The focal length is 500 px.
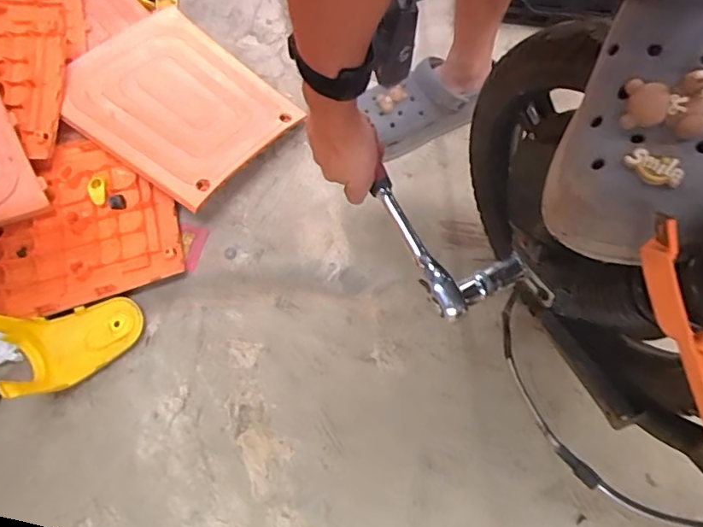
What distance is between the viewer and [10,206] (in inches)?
27.72

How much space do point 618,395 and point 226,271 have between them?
1.656 feet

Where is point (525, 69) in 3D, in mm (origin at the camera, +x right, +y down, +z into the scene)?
(156, -174, 447)

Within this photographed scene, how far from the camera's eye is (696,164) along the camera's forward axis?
10.86 inches

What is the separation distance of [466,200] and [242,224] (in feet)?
1.077

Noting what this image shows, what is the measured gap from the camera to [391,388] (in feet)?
2.105

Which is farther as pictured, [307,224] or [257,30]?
[257,30]

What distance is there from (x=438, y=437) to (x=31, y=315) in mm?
551

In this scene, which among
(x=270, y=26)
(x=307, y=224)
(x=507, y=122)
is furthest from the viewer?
(x=270, y=26)

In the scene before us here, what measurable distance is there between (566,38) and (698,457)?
33.2 centimetres

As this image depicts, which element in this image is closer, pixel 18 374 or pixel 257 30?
pixel 18 374

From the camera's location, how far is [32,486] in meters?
0.612

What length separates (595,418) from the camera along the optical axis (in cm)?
61.5

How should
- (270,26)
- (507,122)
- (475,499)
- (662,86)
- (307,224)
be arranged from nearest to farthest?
(662,86)
(507,122)
(475,499)
(307,224)
(270,26)

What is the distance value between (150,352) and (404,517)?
382mm

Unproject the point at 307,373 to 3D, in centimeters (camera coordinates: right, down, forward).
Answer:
(-5.8, 14.2, 65.5)

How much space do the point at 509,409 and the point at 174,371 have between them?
430 mm

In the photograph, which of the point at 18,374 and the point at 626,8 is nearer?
the point at 626,8

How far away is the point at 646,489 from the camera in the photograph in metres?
0.595

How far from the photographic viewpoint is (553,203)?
1.035ft

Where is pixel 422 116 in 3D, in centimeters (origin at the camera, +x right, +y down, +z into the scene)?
(10.2, -21.2, 72.0)

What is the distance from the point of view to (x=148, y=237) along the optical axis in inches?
27.98

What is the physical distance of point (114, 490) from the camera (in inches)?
23.97
